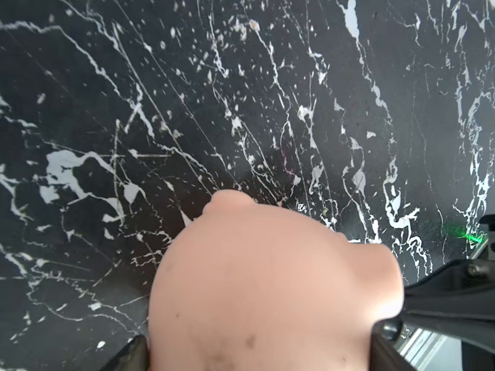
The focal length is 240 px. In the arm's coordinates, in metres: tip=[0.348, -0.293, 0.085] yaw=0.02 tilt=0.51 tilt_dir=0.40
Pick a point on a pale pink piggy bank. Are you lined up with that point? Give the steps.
Pale pink piggy bank: at (257, 292)
Going straight down, the gripper lands at: (258, 349)
Offset right in the picture ~ -0.005 m
Offset up in the picture ~ 0.031 m
Picture right, in the arm's axes = (cos(yaw), sin(yaw)) = (cos(0.02), sin(0.02)) = (1.000, 0.020)
Picture up, in the arm's axes = (-sin(yaw), cos(yaw)) = (-0.020, 1.000)
Move = offset right * picture right + offset up * picture up = -0.005 * (1.000, 0.020) + 0.031 * (-0.020, 1.000) = (-0.006, 0.031) m
Target = tip + move = (0.348, -0.293) + (-0.006, 0.031) = (0.342, -0.262) m
Distance to move = sqrt((-0.006)**2 + 0.031**2) = 0.032 m
Lined up (within 0.02 m)? 0.032 >= 0.02, so no
